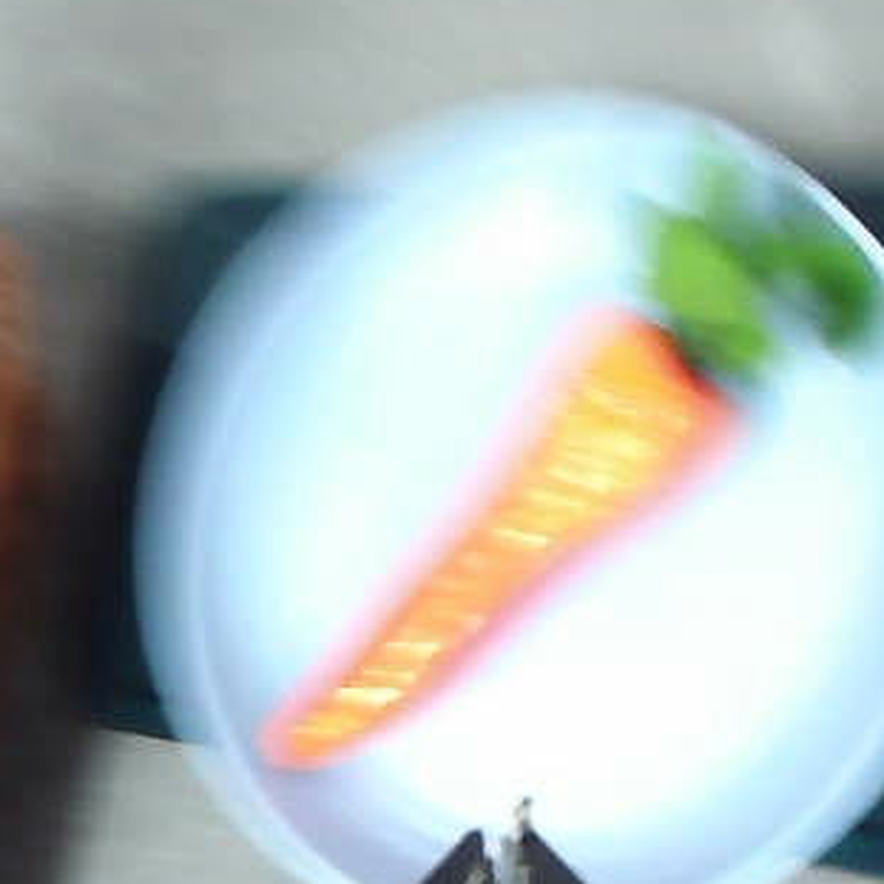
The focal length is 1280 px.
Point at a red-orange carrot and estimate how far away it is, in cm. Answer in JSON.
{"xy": [638, 419], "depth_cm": 28.0}
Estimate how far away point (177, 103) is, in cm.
39.3
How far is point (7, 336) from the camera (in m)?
0.324
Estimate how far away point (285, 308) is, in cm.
33.2
